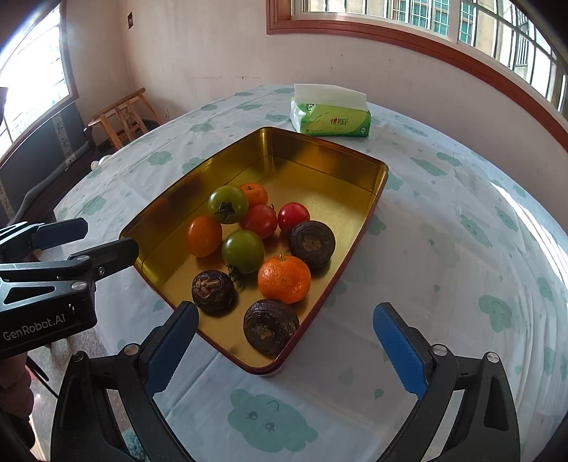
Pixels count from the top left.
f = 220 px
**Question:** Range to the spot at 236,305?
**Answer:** 0.173 m.

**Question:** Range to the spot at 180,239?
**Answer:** 0.214 m.

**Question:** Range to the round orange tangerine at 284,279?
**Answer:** 0.151 m.

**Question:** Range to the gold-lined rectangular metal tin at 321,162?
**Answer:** 0.266 m.

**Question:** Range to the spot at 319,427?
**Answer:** 0.112 m.

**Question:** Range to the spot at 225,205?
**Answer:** 0.177 m.

